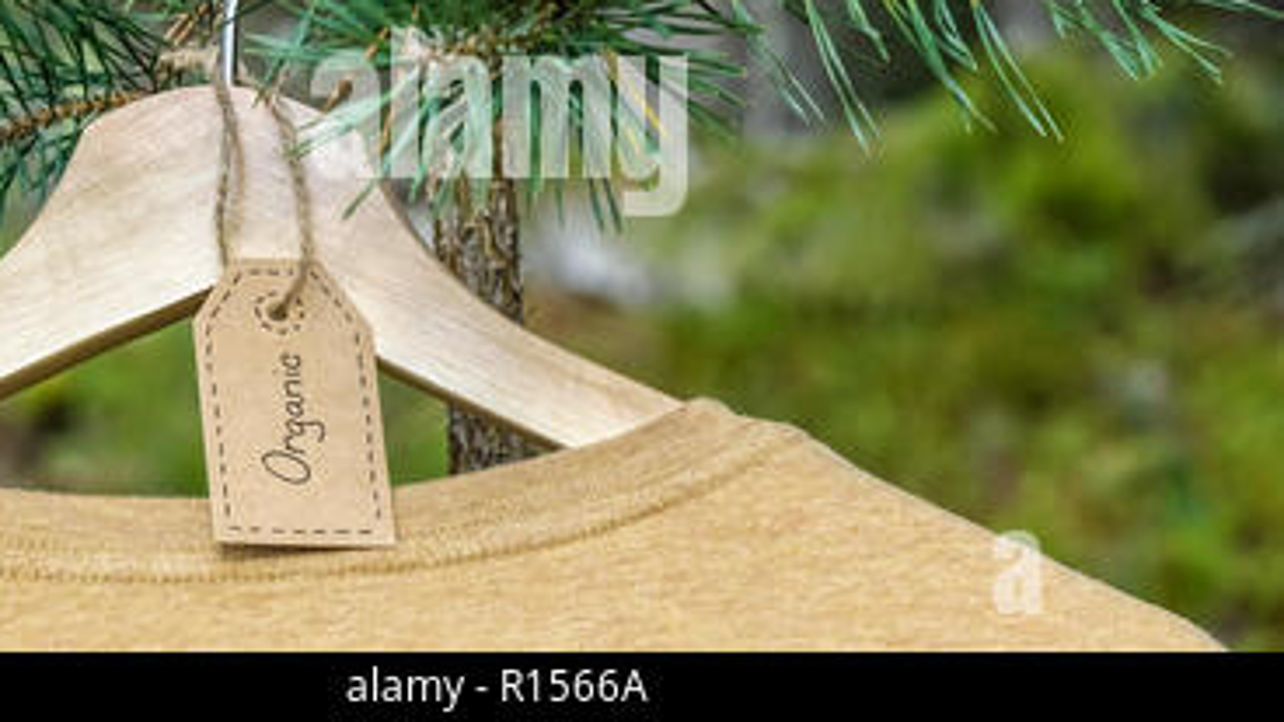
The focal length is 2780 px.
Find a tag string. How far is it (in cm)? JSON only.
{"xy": [239, 165], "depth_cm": 75.6}
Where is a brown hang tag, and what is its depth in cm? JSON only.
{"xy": [291, 413], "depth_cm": 73.5}
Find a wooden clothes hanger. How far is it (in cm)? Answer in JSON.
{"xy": [165, 277], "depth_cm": 74.7}
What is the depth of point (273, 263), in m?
0.744
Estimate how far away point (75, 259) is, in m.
0.749
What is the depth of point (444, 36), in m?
0.663
